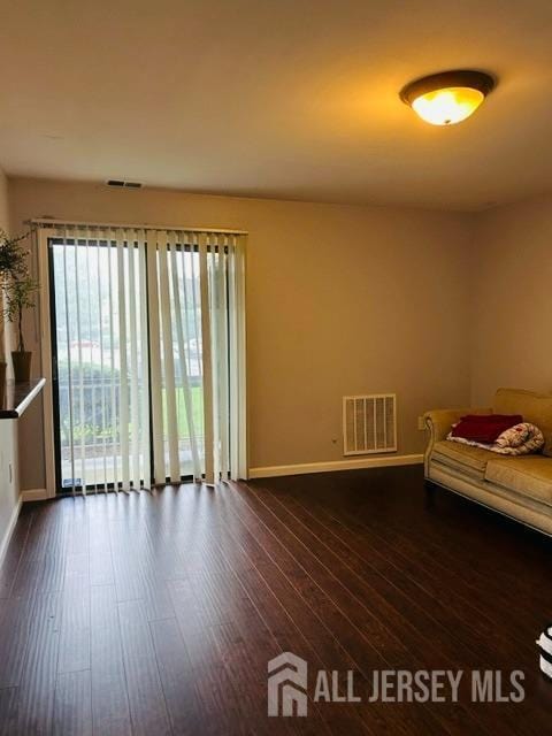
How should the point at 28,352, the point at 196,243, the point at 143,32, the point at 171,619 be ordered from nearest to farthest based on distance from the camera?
the point at 143,32, the point at 171,619, the point at 28,352, the point at 196,243

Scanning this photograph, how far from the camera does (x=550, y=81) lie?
2521 mm

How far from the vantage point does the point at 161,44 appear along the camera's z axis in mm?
2168

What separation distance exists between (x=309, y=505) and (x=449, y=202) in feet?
9.93

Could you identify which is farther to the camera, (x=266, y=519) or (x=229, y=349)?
(x=229, y=349)

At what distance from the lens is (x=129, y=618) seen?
264cm

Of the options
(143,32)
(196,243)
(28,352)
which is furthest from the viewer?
(196,243)

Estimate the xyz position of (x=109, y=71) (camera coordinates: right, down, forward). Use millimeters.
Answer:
(-721, -1284, 2395)

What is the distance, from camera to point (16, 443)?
4246 mm

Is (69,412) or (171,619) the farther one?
(69,412)

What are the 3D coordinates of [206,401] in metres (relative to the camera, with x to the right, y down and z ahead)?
(-0.60, 0.29, 4.73)

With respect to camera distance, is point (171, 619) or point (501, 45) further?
point (171, 619)

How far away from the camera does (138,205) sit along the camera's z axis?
4.57 meters

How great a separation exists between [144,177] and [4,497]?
8.05 ft

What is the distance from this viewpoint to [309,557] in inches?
131

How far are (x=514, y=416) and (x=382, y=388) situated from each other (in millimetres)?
1436

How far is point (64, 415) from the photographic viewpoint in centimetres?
444

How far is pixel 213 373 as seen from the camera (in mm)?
4766

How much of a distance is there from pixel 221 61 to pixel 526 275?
367 centimetres

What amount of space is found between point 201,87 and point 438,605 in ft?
9.02

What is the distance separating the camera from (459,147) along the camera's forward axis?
11.5 ft

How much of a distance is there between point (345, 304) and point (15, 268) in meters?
3.00

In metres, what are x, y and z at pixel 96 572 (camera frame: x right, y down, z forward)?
(-1.02, 1.16, 3.13)
